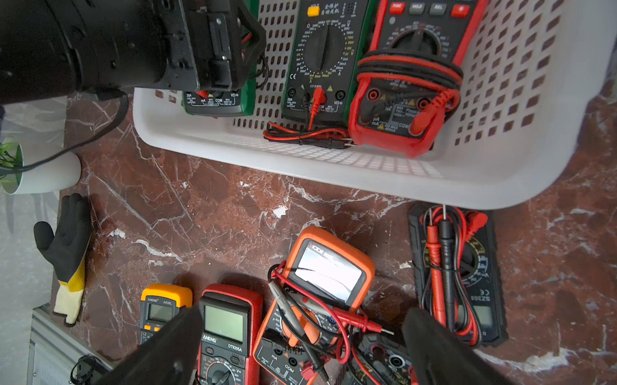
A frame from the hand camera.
**Question:** I'm trying to aim at the basket seen at (538, 54) — tell me the sideways and up/down shift. Give it in millimeters.
**Answer:** right: 142, up: 100

**Question:** How far does the red meter seen at (230, 305) sit to either side of the jaws, in millimeters?
**Answer:** left: 92

**Question:** How far from the tips of my gripper is the orange multimeter seen at (328, 268), in millimeters?
**Answer:** 121

**Question:** How far past the fingertips, in the pointing direction, is the red meter seen at (230, 305), in millimeters?
**Answer:** 123

